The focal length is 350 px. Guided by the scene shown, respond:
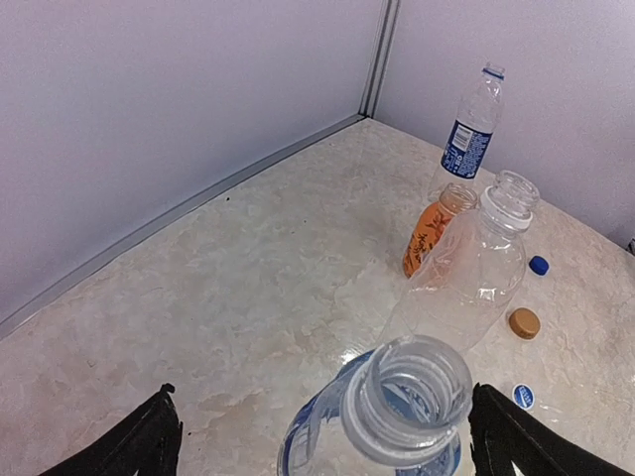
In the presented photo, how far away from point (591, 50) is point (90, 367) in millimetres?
915

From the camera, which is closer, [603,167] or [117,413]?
[117,413]

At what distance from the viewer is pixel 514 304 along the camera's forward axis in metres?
0.385

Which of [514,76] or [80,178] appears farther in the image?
[514,76]

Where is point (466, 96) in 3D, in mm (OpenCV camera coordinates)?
(202, -193, 422)

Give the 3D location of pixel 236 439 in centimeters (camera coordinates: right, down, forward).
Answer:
(-6.3, 15.3, 23.2)

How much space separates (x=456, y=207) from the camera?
330 millimetres

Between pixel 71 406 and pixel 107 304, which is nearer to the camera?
pixel 71 406

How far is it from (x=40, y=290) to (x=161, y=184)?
20.0 cm

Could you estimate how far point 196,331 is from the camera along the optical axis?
0.985 feet

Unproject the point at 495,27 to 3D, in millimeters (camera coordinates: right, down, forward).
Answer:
(367, -438, 570)

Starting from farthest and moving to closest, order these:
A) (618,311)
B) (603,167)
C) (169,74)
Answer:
(603,167)
(618,311)
(169,74)

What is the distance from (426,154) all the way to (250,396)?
1.878 ft

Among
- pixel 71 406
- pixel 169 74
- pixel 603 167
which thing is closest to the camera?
pixel 71 406

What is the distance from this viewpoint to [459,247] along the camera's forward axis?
0.179 m

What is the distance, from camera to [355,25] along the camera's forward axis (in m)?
0.601

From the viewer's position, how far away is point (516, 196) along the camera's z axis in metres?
0.164

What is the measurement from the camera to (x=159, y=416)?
80mm

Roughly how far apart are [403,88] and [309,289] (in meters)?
0.611

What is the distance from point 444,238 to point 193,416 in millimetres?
226

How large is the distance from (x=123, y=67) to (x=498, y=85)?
0.444 meters

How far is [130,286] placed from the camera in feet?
1.060

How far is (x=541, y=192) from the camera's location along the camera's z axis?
68.5 centimetres
